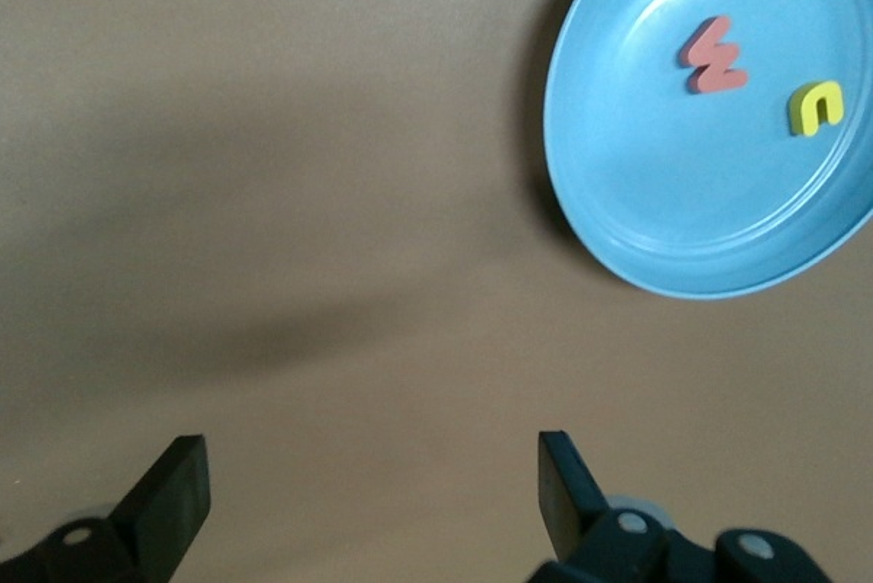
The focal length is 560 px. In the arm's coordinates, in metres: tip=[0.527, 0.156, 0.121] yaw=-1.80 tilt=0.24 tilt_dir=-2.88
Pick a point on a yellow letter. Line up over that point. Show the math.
Yellow letter: pixel (817, 108)
Where the gripper would land: (358, 275)
Gap right in the picture: about 0.235 m
Gap up in the picture: about 0.079 m
Picture right, in the arm's axes = (cos(yaw), sin(yaw)) = (cos(-1.80), sin(-1.80)) = (-0.227, -0.974)
Picture up, in the arm's axes = (-sin(yaw), cos(yaw)) = (0.974, -0.227)
Move = gap right * picture right + gap up * picture up = 0.235 * (-0.227, -0.974) + 0.079 * (0.974, -0.227) = (0.024, -0.247) m
Target = tip + move = (0.527, 0.156) + (0.024, -0.247) = (0.551, -0.091) m
Distance to move = sqrt(0.024^2 + (-0.247)^2) = 0.248 m
Lined up before moving (within 0.02 m)? 0.248 >= 0.02, so no
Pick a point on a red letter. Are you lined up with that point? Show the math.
Red letter: pixel (715, 57)
Where the gripper would land: (358, 275)
Gap right in the picture: about 0.170 m
Gap up in the picture: about 0.104 m
Picture right, in the arm's axes = (cos(yaw), sin(yaw)) = (cos(-1.80), sin(-1.80)) = (-0.227, -0.974)
Picture up, in the arm's axes = (-sin(yaw), cos(yaw)) = (0.974, -0.227)
Move = gap right * picture right + gap up * picture up = 0.170 * (-0.227, -0.974) + 0.104 * (0.974, -0.227) = (0.063, -0.189) m
Target = tip + move = (0.527, 0.156) + (0.063, -0.189) = (0.590, -0.033) m
Distance to move = sqrt(0.063^2 + (-0.189)^2) = 0.199 m
Lined up (within 0.02 m)? 0.199 >= 0.02, so no
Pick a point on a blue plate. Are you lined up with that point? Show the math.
Blue plate: pixel (641, 176)
Where the gripper would land: (358, 275)
Gap right in the picture: about 0.144 m
Gap up in the picture: about 0.047 m
Picture right, in the arm's axes = (cos(yaw), sin(yaw)) = (cos(-1.80), sin(-1.80)) = (-0.227, -0.974)
Picture up, in the arm's axes = (-sin(yaw), cos(yaw)) = (0.974, -0.227)
Move = gap right * picture right + gap up * picture up = 0.144 * (-0.227, -0.974) + 0.047 * (0.974, -0.227) = (0.013, -0.151) m
Target = tip + move = (0.527, 0.156) + (0.013, -0.151) = (0.540, 0.005) m
Distance to move = sqrt(0.013^2 + (-0.151)^2) = 0.152 m
Lined up (within 0.02 m)? 0.152 >= 0.02, so no
